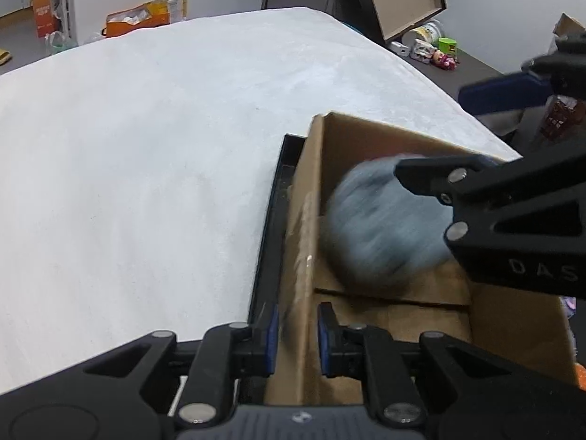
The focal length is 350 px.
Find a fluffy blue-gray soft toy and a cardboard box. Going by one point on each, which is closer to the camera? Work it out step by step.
Fluffy blue-gray soft toy: pixel (384, 232), depth ≈ 21.6 cm
Cardboard box: pixel (520, 325), depth ≈ 17.9 cm
Compare the depths: 17.9 < 21.6
Closer: cardboard box
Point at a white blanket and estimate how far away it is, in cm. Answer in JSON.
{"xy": [99, 185], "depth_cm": 27.5}
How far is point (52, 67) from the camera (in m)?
0.389
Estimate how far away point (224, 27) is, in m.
0.525
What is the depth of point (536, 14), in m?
0.631
